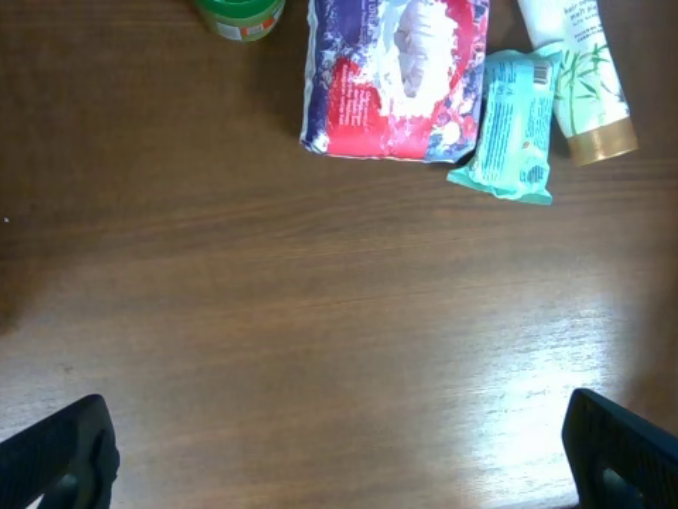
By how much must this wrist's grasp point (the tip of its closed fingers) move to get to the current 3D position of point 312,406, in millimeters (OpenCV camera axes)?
(-23, 103, 319)

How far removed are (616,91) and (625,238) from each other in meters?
0.144

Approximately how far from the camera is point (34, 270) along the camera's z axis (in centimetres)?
36.6

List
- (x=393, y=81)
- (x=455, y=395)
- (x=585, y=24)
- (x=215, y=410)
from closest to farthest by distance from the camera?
(x=393, y=81) < (x=585, y=24) < (x=215, y=410) < (x=455, y=395)

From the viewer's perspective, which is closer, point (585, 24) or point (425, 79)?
point (425, 79)

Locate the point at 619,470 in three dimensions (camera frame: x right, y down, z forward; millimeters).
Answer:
(48, 37, 77)

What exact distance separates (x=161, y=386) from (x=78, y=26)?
292mm

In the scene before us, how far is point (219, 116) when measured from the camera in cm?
36.4

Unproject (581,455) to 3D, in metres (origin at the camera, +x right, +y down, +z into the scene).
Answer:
(0.047, 0.039, 0.089)

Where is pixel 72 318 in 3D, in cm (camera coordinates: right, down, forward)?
(-21.8, 5.3, 37.5)

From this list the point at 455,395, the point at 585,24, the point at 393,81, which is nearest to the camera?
the point at 393,81

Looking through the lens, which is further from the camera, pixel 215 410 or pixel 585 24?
pixel 215 410

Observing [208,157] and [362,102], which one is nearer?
[362,102]

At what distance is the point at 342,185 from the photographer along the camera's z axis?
38.5 cm

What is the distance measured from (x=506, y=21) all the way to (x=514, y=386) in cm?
32.6

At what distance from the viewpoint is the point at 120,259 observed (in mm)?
373

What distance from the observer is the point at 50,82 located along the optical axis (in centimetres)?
34.6

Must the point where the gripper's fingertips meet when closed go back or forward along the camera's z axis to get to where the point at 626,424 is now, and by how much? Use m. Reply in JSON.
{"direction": "back", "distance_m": 0.017}

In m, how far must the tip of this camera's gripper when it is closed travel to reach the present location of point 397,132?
0.259

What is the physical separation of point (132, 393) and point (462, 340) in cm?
29.5

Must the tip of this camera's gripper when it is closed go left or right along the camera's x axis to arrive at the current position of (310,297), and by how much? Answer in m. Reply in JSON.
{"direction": "left", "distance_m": 0.025}

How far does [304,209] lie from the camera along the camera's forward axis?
0.384 metres

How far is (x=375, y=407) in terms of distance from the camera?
1.382 ft

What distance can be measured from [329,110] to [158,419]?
0.974ft

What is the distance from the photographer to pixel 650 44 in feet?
1.298

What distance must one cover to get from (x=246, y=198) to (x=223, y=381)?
0.159 m

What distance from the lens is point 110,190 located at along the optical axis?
36.3 cm
